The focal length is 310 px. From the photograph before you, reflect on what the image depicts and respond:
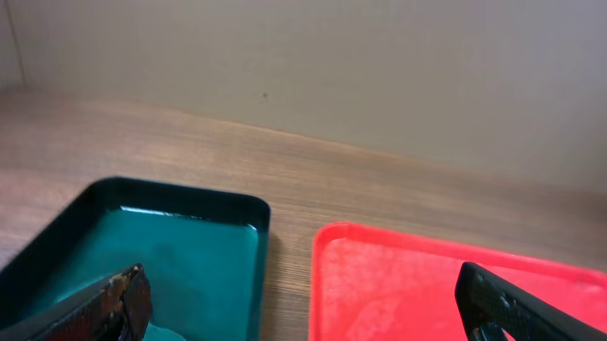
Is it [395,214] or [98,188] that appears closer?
[98,188]

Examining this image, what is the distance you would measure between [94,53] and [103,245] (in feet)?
1.433

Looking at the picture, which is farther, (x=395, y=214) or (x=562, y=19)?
(x=562, y=19)

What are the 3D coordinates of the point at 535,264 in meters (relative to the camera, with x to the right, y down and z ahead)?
(0.292, 0.118, 0.384)

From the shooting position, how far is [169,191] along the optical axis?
0.336 metres

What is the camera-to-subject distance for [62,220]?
271 millimetres

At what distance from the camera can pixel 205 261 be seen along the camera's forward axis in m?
0.302

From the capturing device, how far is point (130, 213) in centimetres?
33.8

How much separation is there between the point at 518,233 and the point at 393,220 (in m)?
0.206

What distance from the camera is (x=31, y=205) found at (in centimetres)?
32.5

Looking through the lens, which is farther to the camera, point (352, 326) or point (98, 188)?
point (98, 188)

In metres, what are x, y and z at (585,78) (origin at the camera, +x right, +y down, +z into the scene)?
(0.494, -0.164, 0.535)

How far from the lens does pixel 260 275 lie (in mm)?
292

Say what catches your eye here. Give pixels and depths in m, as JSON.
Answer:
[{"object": "dark tray", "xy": [171, 256], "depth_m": 0.299}]

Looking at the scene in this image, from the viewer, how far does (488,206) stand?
0.514m

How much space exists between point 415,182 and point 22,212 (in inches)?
21.17

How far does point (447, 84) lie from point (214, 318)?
52.9 cm

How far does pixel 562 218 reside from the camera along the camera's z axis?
0.533m
